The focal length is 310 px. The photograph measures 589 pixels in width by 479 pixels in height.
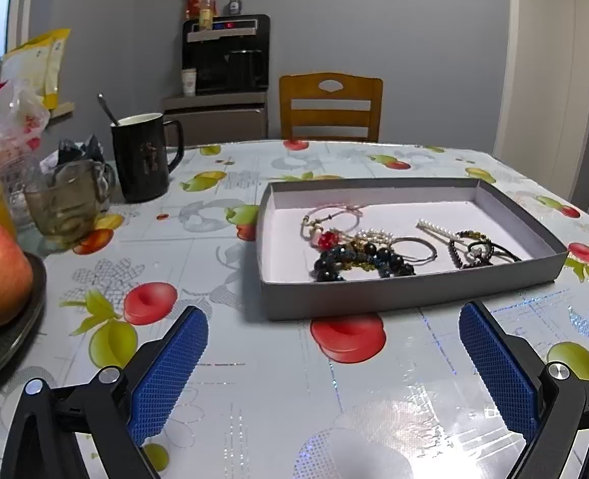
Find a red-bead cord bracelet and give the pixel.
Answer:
(328, 218)

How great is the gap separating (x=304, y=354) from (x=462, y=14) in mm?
1706

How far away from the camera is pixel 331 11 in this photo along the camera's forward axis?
114.0cm

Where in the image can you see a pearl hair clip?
(436,230)

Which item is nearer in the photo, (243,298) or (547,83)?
(243,298)

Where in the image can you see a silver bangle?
[415, 247]

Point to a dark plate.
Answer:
(2, 341)

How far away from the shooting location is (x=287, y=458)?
0.458 feet

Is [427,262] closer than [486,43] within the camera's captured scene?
Yes

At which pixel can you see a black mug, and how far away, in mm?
(143, 158), 390 mm

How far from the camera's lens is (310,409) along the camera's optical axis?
0.167m

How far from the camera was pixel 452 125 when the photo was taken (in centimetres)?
142.7

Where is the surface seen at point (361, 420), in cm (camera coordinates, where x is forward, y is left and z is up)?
(15.8, -3.5, -10.5)

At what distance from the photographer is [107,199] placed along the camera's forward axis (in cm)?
38.7

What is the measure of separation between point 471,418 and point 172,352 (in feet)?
0.555

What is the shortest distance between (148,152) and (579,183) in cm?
262.7

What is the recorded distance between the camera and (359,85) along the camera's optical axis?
1.129m

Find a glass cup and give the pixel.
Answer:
[63,203]

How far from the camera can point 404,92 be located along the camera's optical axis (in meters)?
1.344

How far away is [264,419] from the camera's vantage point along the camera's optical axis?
16.2 centimetres

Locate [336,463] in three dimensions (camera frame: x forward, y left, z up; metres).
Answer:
(0.135, -0.017, -0.120)

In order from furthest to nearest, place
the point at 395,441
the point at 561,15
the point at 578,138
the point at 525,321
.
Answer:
the point at 578,138, the point at 561,15, the point at 525,321, the point at 395,441

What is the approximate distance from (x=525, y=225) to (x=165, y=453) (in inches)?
15.59
